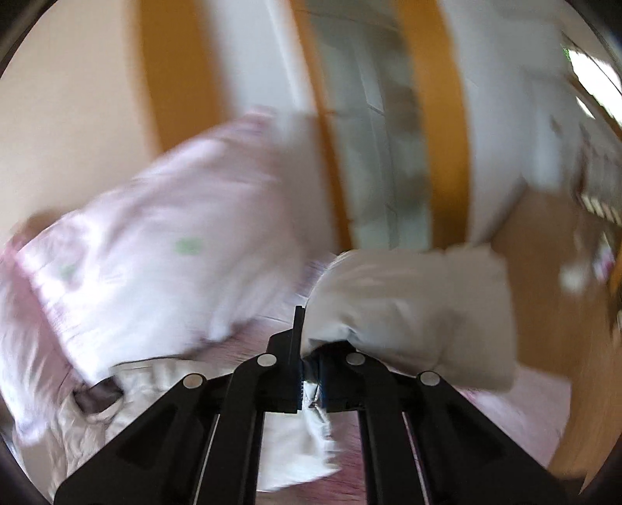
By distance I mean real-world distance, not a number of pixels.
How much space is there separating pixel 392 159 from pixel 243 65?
958 mm

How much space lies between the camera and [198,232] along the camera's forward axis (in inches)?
11.58

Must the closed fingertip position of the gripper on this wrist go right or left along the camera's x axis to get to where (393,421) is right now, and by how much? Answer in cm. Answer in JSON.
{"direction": "right", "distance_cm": 2.1}

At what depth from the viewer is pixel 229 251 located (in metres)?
0.320

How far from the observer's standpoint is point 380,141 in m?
1.061

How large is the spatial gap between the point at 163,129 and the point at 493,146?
6.091ft

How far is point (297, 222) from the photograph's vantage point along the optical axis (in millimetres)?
406

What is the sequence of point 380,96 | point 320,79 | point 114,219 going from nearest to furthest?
point 114,219 < point 320,79 < point 380,96

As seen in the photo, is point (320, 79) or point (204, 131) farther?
point (320, 79)

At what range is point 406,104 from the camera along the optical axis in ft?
3.492

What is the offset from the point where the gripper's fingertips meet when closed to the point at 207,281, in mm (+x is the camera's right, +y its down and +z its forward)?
(-142, 2, 176)

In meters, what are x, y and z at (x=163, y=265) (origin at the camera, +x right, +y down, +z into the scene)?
(-0.196, 0.016, 0.275)

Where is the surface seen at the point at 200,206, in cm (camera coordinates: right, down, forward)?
(-14.9, -6.2, 29.5)

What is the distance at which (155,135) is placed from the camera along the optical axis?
1.130ft

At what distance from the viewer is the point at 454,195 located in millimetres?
1239

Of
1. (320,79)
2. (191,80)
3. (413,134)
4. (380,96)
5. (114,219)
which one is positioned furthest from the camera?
(413,134)

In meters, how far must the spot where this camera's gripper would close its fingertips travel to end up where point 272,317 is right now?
0.288

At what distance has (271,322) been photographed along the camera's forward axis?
40.4 centimetres

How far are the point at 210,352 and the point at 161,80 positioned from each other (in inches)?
20.29

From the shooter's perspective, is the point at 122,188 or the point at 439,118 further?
the point at 439,118

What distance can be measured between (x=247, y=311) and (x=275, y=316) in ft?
0.195

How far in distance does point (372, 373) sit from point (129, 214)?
32.8cm

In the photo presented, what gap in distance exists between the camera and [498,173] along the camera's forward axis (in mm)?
1349

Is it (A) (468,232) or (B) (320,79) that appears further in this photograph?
(A) (468,232)

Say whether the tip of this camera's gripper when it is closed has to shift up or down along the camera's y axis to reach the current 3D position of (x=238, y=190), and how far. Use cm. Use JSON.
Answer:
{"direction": "up", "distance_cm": 12.6}

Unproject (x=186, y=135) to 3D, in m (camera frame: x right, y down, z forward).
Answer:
(-0.239, -0.227, 0.376)

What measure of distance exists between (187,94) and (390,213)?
3.700 ft
